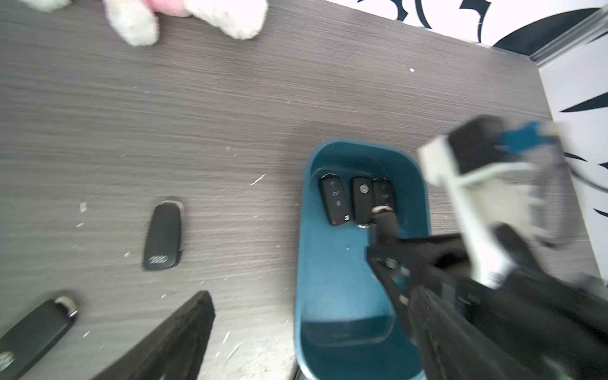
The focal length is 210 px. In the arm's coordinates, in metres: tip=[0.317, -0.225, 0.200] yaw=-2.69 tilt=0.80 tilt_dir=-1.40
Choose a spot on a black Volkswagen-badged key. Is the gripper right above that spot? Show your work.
Black Volkswagen-badged key: pixel (385, 198)
Going straight down, the gripper lands at: (267, 270)
Gap right in the image ≈ 0.161 m
Gap up in the image ≈ 0.091 m
Image right, in the arm's axes = (cos(yaw), sin(yaw)) = (cos(-2.69), sin(-2.69)) = (-0.900, -0.436)
Image up, in the arm's axes = (-sin(yaw), cos(yaw)) = (0.436, -0.900)
Move = gap right × image right + gap up × image up = 0.161 × (-0.900, -0.436) + 0.091 × (0.436, -0.900) = (-0.105, -0.152) m
Goal = tip + move = (0.317, -0.225) + (-0.105, -0.152) = (0.212, -0.377) m
Distance to move = √((-0.105)² + (-0.152)²) = 0.185 m
Lined up (within 0.02 m)? 0.185 ≥ 0.02, so no
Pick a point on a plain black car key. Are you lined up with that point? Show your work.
Plain black car key: pixel (362, 186)
Going straight down, the gripper lands at: (267, 270)
Gap right in the image ≈ 0.125 m
Gap up in the image ≈ 0.105 m
Image right, in the arm's axes = (cos(yaw), sin(yaw)) = (cos(-2.69), sin(-2.69)) = (-0.900, -0.436)
Image up, in the arm's axes = (-sin(yaw), cos(yaw)) = (0.436, -0.900)
Move = gap right × image right + gap up × image up = 0.125 × (-0.900, -0.436) + 0.105 × (0.436, -0.900) = (-0.067, -0.149) m
Goal = tip + move = (0.317, -0.225) + (-0.067, -0.149) = (0.250, -0.374) m
Distance to move = √((-0.067)² + (-0.149)²) = 0.163 m
Lined up (within 0.02 m)? 0.163 ≥ 0.02, so no
